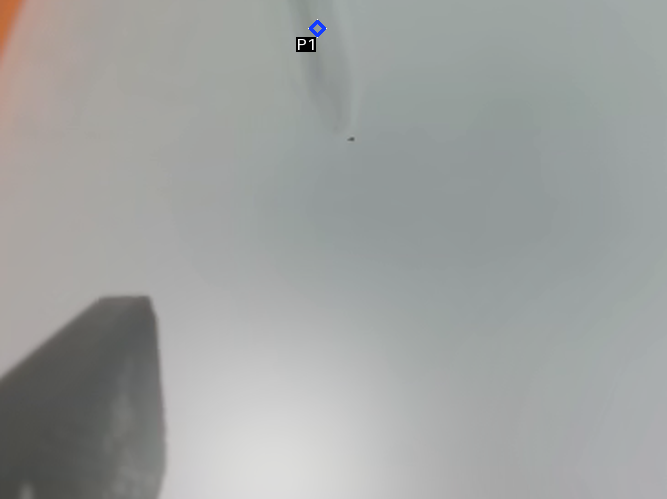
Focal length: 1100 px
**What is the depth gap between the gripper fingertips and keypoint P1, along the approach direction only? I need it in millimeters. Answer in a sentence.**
Projected onto the approach axis, the distance from the fingertips to keypoint P1 comes to 374 mm.

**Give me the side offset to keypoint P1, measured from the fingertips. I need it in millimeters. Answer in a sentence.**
Taken left-right from the claw, keypoint P1 is located 62 mm to the left.

